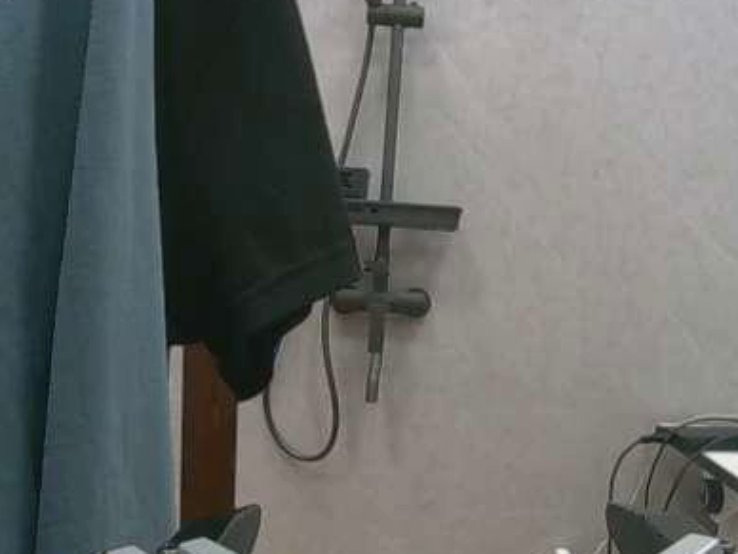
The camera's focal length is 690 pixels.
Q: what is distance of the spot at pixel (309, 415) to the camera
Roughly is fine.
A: 1.36m, roughly.
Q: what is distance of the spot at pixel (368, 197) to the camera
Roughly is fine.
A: 1.32m, roughly.
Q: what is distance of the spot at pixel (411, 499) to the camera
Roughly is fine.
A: 1.35m, roughly.
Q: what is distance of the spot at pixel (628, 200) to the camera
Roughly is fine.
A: 1.33m, roughly.
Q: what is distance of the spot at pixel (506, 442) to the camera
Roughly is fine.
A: 1.34m, roughly.
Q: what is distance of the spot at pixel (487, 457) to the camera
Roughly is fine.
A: 1.34m, roughly.
